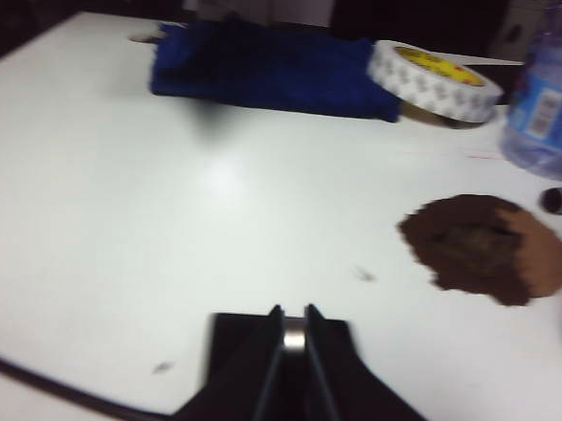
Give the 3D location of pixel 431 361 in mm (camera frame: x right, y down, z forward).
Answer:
(60, 60, 174)

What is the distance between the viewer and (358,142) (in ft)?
1.022

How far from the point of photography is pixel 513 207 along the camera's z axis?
27.5 centimetres

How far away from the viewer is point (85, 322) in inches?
6.50

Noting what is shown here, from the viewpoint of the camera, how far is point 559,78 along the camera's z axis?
0.908ft

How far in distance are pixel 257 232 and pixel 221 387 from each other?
0.149 metres

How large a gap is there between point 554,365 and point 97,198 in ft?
0.731

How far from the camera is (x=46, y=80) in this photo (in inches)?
13.10

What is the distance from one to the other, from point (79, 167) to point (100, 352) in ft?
0.402

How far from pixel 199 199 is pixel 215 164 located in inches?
1.45

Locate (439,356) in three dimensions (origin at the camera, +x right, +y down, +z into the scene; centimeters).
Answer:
(6.4, 5.9, 17.7)

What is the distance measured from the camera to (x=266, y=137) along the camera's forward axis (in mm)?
296

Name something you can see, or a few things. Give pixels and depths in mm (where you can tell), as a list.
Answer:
- box (231, 343)
- blue cloth (262, 67): 371 mm
- tape roll (434, 80): 331 mm
- small silver USB flash drive (295, 338)

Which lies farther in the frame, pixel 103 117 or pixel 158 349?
pixel 103 117

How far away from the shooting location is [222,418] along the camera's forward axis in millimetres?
59

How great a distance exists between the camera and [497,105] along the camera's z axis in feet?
1.301

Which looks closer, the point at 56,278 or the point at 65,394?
the point at 65,394

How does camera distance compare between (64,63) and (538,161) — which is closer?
(538,161)
